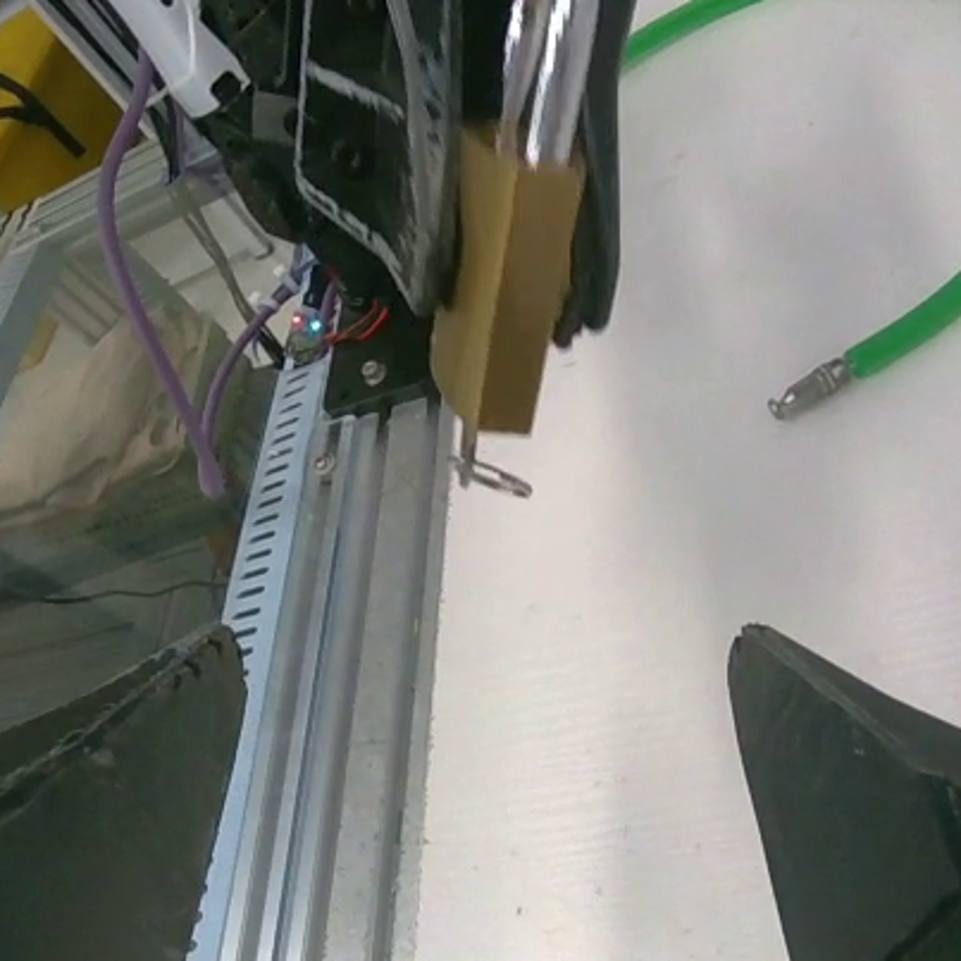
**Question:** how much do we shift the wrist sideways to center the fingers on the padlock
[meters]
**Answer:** Right: 0.005m.

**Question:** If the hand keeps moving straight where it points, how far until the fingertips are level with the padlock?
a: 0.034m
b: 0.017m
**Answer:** a

